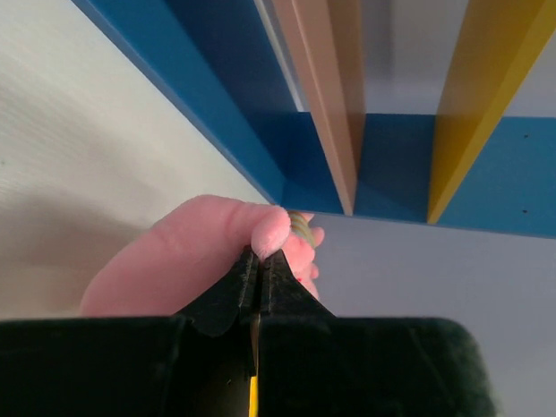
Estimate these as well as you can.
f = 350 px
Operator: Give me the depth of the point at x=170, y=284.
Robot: roughly 0.144 metres
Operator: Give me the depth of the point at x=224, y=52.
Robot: roughly 0.386 metres
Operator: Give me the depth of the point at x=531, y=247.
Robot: roughly 0.768 metres
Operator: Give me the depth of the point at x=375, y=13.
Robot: roughly 0.495 metres
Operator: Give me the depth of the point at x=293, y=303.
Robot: roughly 0.085 metres
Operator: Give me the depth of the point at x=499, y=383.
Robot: roughly 0.718 metres
